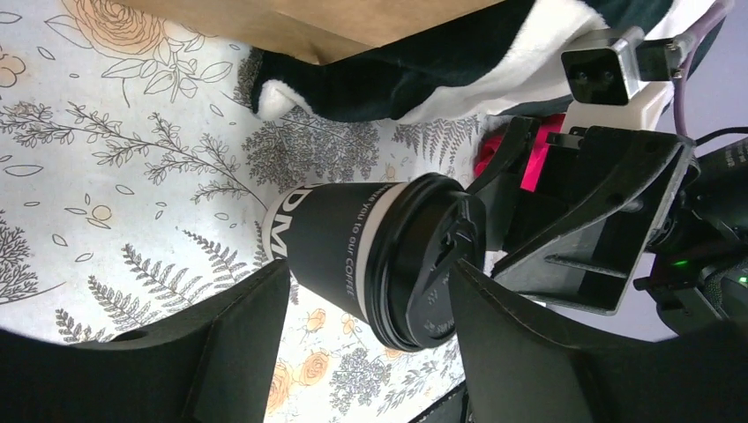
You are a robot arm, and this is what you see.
- gripper nearer the takeout coffee vs the paper bag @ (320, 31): the takeout coffee
- the red cloth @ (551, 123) distance from lens: 47.8 cm
- lateral correction for the red cloth: right
